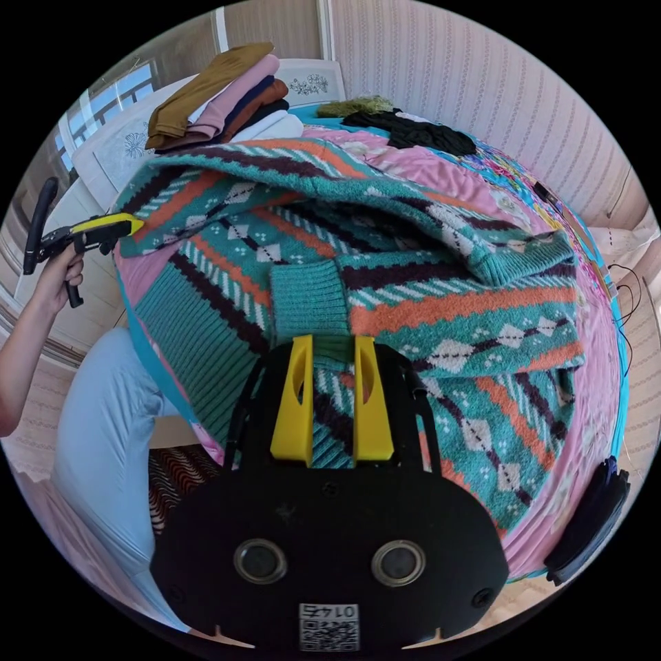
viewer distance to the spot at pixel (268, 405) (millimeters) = 75
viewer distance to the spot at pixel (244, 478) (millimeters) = 45
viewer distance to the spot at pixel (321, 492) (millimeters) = 43
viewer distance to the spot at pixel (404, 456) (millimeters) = 57
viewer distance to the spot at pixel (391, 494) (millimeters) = 42
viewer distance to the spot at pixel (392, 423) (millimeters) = 68
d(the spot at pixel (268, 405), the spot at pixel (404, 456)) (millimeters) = 56
